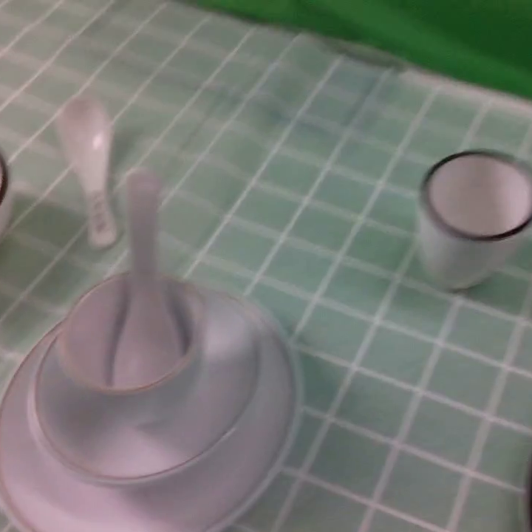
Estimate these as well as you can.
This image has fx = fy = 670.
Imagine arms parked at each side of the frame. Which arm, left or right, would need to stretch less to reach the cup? Right.
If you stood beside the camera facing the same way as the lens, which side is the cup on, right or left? Right.
